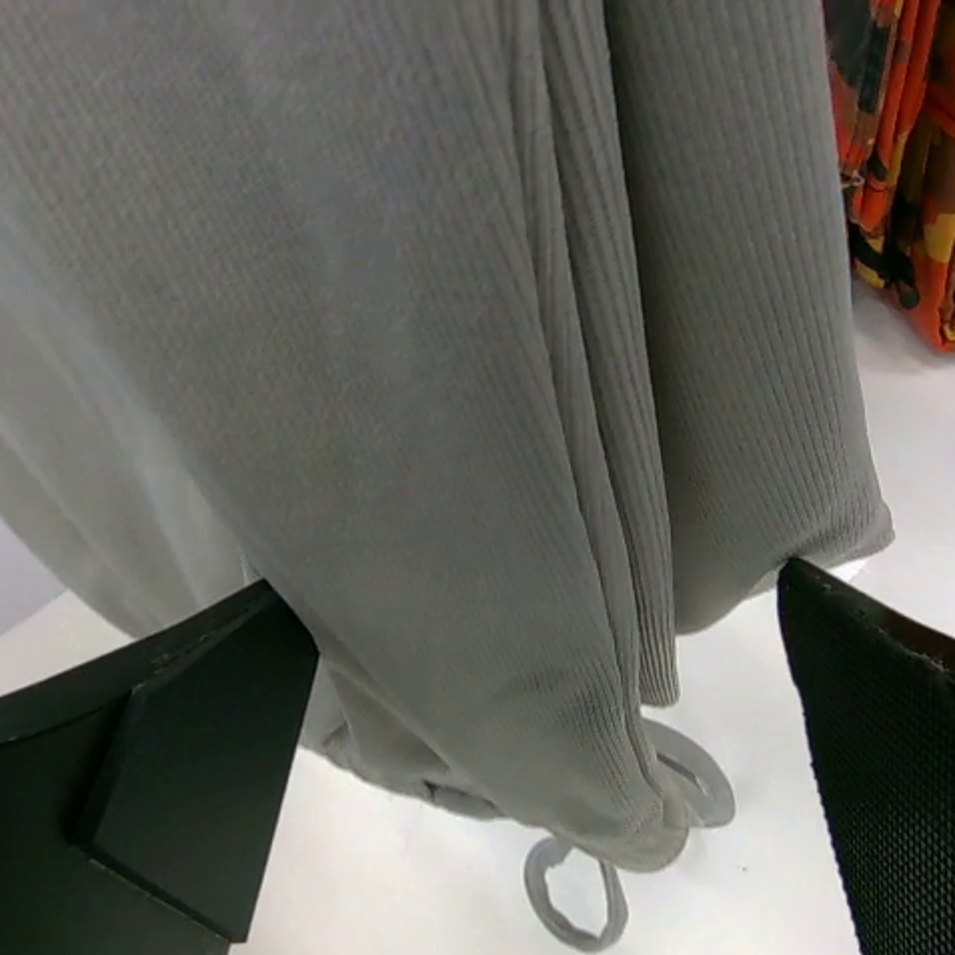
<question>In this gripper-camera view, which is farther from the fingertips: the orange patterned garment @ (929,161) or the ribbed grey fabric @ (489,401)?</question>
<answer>orange patterned garment</answer>
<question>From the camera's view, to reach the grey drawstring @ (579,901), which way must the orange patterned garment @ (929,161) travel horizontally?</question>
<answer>left</answer>
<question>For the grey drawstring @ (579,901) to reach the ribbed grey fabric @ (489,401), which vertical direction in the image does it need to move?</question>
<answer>up</answer>
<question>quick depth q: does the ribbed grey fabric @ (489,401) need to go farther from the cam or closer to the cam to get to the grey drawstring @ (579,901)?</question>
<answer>farther</answer>
